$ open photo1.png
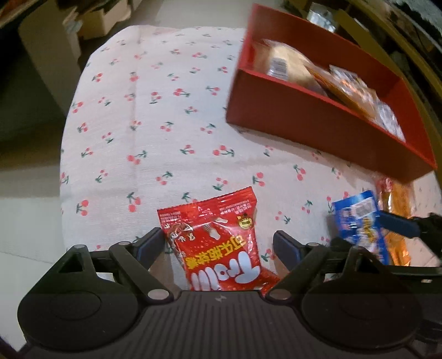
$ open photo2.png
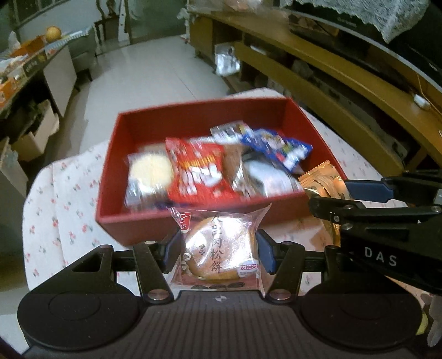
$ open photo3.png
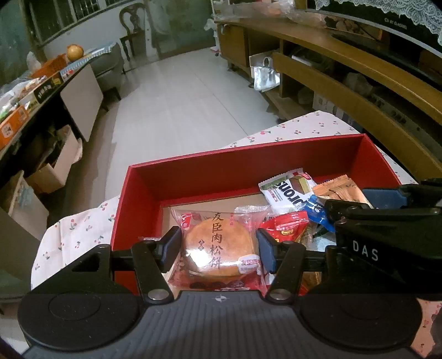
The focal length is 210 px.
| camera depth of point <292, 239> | 149 mm |
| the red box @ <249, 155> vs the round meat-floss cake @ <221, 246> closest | the round meat-floss cake |
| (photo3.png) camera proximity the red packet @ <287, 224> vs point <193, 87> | the red packet @ <287, 224> |
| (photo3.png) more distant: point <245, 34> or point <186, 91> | point <186, 91> |
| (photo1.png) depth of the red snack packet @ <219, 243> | 138 mm |
